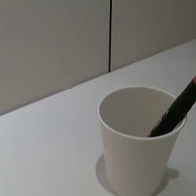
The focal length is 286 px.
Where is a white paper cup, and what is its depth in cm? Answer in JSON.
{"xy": [138, 144], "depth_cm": 29.6}
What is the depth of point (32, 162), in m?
0.42
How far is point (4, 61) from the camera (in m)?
0.46
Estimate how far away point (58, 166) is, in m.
0.41
